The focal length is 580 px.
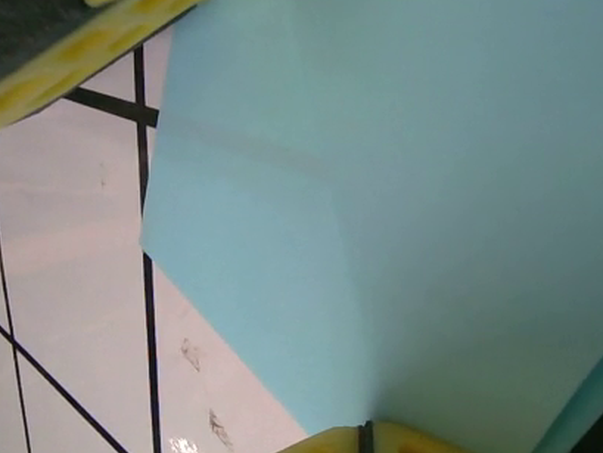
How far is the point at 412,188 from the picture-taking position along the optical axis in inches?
3.09

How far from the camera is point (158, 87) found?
0.118 metres

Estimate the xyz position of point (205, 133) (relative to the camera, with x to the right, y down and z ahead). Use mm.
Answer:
(-17, -17, 110)

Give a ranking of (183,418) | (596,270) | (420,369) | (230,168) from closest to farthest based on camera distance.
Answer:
1. (596,270)
2. (420,369)
3. (230,168)
4. (183,418)

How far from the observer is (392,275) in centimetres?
8.4

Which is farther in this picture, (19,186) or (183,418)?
(19,186)

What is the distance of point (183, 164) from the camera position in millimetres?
117

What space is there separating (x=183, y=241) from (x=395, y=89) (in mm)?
63

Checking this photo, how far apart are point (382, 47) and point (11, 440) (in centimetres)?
25.7

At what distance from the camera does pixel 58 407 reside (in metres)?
0.206

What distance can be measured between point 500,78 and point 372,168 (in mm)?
23

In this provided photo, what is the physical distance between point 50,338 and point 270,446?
4.28 inches

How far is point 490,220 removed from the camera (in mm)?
71

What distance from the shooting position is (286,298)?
0.103 m

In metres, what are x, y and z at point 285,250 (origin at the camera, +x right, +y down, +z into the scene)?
(-0.003, 0.004, 0.100)

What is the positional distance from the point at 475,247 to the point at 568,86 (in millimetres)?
23

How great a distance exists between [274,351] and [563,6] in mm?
75

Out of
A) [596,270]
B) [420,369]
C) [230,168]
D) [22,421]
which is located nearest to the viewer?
[596,270]

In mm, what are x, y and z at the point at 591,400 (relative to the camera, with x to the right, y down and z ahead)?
(34, 21, 65)

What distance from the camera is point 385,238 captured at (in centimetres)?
8.3

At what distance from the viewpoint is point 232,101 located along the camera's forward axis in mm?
103

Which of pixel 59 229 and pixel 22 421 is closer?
pixel 59 229

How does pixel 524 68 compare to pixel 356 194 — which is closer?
pixel 524 68
